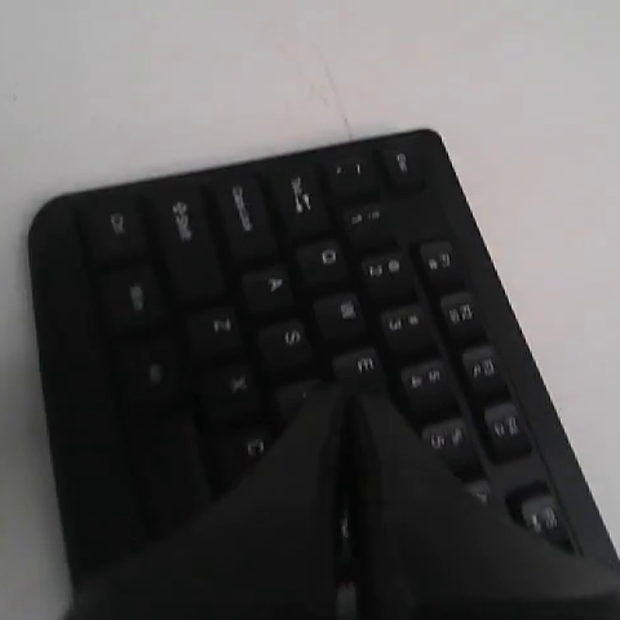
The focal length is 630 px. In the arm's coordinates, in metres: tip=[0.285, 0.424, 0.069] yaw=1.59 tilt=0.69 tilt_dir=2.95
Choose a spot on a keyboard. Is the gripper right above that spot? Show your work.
Keyboard: at (206, 296)
Spot straight below the gripper: (289, 474)
Error right in the image ≈ -0.030 m
Error up in the image ≈ 0.049 m
Image right, in the arm's axes = (cos(yaw), sin(yaw)) = (cos(1.59), sin(1.59)) = (-0.019, 1.000)
Image up, in the arm's axes = (-sin(yaw), cos(yaw)) = (-1.000, -0.019)
Move = error right * image right + error up * image up = -0.030 * (-0.019, 1.000) + 0.049 * (-1.000, -0.019) = (-0.048, -0.031) m
Goal = tip + move = (0.285, 0.424) + (-0.048, -0.031) = (0.237, 0.393) m
Length of the move = sqrt((-0.048)^2 + (-0.031)^2) = 0.057 m
Lined up (within 0.02 m)? 0.057 >= 0.02, so no
